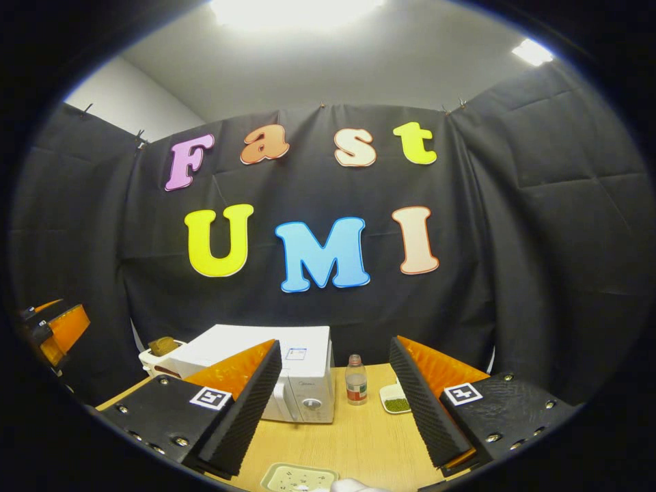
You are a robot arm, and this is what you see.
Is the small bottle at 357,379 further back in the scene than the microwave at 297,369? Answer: Yes.
